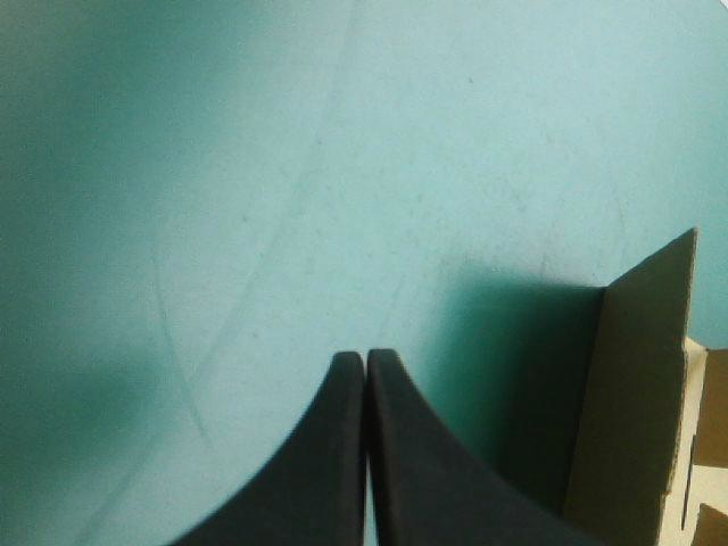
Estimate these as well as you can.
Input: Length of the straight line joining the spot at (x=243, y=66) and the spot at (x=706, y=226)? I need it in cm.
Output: 35.8 cm
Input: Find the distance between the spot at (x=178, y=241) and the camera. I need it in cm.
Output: 23.2 cm
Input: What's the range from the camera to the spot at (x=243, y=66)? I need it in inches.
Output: 10.3 in
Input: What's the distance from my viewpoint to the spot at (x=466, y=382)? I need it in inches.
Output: 11.5 in
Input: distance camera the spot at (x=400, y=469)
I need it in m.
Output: 0.075 m
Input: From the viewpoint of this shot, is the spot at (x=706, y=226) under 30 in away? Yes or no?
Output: Yes
